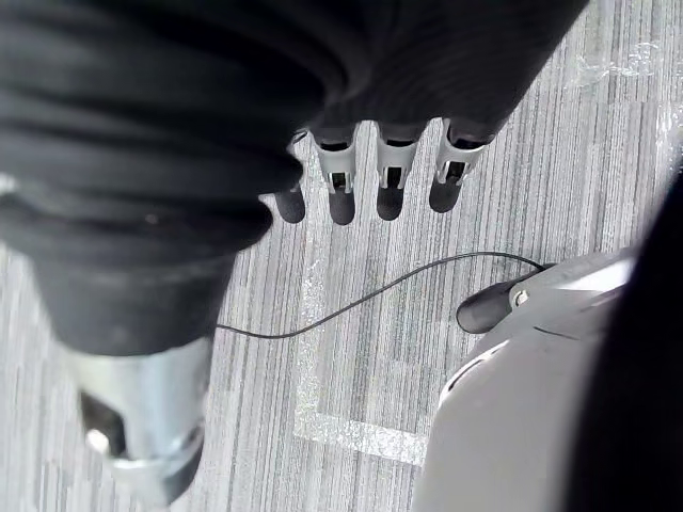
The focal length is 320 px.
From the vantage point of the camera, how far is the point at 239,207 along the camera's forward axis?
0.060 metres

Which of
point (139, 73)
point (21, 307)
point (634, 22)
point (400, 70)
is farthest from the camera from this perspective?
point (21, 307)

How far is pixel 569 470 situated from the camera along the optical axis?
0.126 meters

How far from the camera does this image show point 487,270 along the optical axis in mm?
539

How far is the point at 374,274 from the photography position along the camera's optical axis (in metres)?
0.604

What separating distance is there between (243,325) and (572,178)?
0.653 meters

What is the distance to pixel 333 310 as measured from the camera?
62.8 cm

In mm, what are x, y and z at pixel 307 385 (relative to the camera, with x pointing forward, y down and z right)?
(641, 232, -51)

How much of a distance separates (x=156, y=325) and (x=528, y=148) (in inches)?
24.46

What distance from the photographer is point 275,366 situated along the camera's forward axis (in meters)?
0.666

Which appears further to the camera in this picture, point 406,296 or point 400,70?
point 406,296

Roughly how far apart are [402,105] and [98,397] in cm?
9.2

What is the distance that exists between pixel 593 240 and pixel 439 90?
55.8 centimetres

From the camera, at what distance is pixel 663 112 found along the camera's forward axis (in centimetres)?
47.0

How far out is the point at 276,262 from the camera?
26.54 inches

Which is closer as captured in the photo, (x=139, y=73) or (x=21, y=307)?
(x=139, y=73)

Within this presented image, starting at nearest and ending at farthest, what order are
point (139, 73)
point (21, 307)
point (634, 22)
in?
point (139, 73) → point (634, 22) → point (21, 307)

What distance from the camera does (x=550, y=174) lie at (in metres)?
0.517

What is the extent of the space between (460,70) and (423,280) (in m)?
0.524

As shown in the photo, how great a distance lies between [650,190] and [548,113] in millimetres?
188

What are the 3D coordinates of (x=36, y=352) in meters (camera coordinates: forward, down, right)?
(0.918, 0.240, -0.850)

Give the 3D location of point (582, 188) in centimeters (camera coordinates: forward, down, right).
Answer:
(50.1, -12.5, 38.5)
